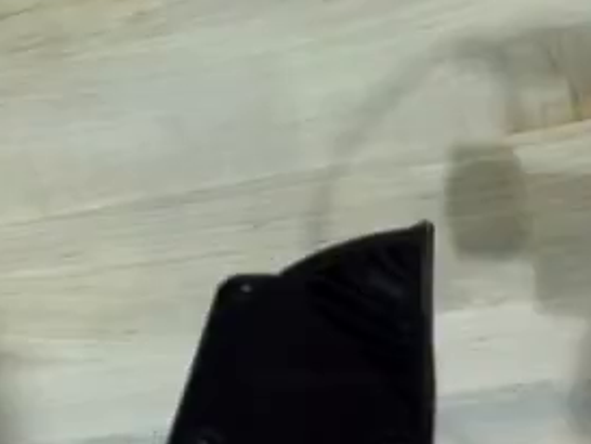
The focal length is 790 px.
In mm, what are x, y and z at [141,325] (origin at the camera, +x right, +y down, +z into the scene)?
(-90, 62, 502)

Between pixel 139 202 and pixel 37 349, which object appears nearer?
pixel 139 202

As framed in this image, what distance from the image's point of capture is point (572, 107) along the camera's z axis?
39.9cm

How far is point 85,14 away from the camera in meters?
0.49

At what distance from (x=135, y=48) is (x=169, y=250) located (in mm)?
120

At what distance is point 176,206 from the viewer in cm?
48.5

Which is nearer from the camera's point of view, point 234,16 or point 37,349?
point 234,16

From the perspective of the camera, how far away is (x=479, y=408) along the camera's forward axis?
43.5 cm

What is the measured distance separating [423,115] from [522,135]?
0.184 ft

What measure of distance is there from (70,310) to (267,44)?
0.673 feet

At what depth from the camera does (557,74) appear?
1.313 ft

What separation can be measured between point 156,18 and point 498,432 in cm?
30.8

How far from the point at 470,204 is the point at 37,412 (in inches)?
11.94

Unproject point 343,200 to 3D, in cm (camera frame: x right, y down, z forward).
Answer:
(2.8, -1.2, 44.9)

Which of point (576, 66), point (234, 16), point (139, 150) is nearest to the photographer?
point (576, 66)

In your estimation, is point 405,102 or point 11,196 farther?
point 11,196

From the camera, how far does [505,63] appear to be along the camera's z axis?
40.9 cm

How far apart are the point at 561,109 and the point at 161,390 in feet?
0.95

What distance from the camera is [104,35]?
0.49 metres

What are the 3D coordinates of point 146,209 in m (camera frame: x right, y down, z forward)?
(-0.086, -0.008, 0.492)

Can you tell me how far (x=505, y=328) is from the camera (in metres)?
0.42

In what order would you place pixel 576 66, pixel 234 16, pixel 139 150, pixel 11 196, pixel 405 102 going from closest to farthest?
pixel 576 66 < pixel 405 102 < pixel 234 16 < pixel 139 150 < pixel 11 196

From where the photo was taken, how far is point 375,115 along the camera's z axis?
0.44 meters
